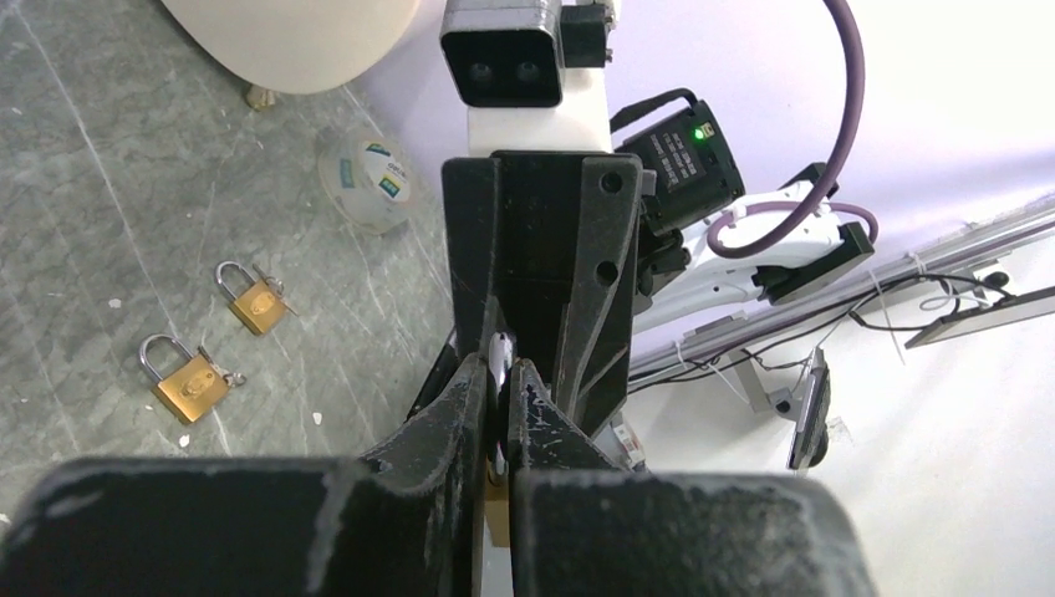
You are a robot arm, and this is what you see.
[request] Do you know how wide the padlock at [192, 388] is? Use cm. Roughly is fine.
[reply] I'd estimate 3 cm.
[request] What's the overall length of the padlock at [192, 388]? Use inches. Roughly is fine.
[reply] About 2 in, I think.
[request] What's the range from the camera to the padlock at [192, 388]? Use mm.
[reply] Estimated at 335 mm.
